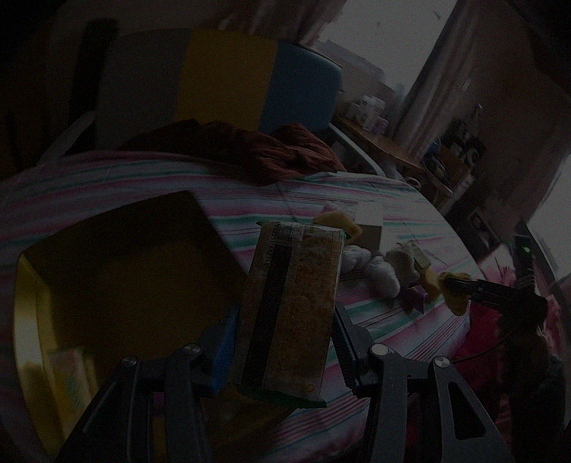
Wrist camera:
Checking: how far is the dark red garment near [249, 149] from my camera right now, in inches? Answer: about 15.4 inches
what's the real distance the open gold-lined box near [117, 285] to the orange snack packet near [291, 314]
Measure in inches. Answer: about 8.8 inches
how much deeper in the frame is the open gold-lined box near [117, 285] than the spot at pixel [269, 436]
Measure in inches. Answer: about 1.8 inches
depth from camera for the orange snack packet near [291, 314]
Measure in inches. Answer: about 4.2 inches
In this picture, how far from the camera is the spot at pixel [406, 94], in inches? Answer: about 44.9 inches
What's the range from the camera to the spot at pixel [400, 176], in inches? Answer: about 46.1 inches
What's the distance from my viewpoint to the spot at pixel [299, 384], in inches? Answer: about 3.6 inches
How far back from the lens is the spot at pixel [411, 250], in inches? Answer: about 13.5 inches
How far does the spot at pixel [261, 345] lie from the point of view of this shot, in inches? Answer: about 4.0 inches
